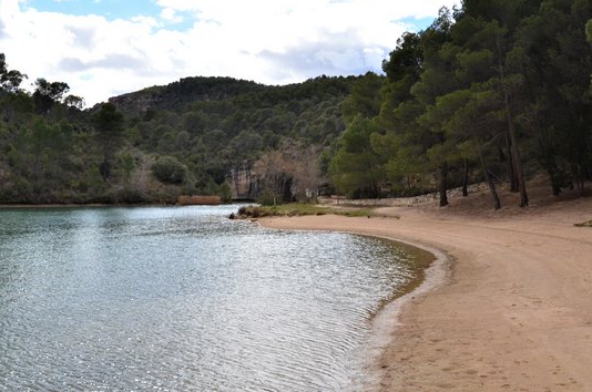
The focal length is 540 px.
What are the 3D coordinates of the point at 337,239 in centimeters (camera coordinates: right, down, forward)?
(242, 258, 3312)

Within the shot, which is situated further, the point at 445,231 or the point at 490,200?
the point at 490,200

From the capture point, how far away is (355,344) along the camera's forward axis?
35.2ft

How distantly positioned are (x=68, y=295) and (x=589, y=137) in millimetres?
33976

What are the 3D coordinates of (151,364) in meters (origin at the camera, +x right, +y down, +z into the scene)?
(-2.55, 2.96, 9.53)

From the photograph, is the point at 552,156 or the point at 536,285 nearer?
the point at 536,285

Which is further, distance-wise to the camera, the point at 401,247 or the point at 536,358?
the point at 401,247

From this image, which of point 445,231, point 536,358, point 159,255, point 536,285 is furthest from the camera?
point 445,231

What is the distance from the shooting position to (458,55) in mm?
36462

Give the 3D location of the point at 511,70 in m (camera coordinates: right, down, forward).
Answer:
(14.20, -8.39, 37.11)

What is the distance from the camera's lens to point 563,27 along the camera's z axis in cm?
3684

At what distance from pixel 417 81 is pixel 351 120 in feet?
82.4

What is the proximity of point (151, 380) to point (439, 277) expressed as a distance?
11.8 meters

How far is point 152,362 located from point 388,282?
9900 mm

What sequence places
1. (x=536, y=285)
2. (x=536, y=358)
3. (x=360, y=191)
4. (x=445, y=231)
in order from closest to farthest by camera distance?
(x=536, y=358)
(x=536, y=285)
(x=445, y=231)
(x=360, y=191)

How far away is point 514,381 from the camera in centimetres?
766

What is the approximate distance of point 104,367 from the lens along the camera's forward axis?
30.8ft

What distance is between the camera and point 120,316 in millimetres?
13232

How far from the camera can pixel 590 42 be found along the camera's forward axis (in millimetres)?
34175

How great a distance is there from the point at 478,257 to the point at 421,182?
140 ft

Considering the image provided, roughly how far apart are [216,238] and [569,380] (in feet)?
97.5

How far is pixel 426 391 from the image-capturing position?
25.4 feet

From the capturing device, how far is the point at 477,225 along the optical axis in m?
33.0
